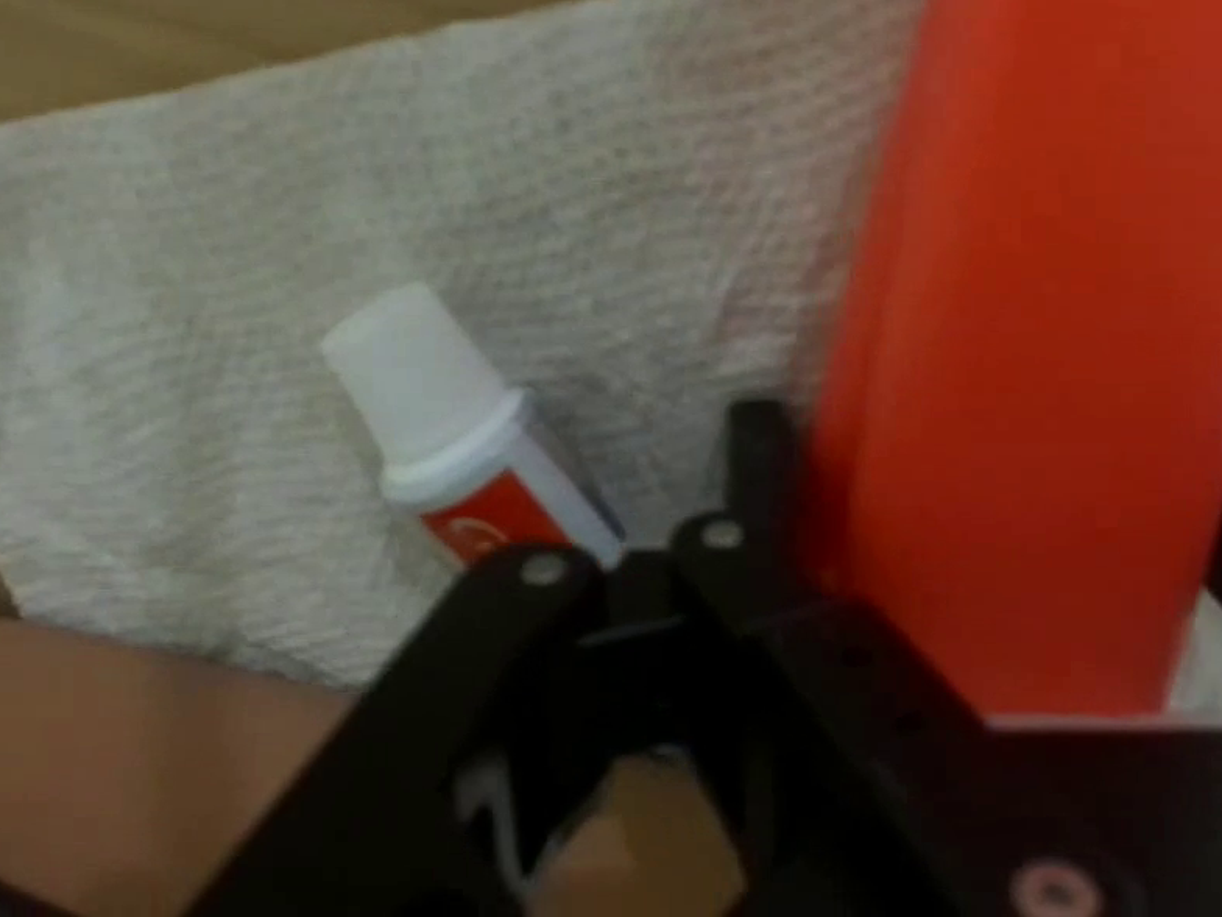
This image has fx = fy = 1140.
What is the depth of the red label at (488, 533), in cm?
16.5
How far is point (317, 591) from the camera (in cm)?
18.6
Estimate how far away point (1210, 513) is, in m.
0.138
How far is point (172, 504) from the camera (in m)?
0.179
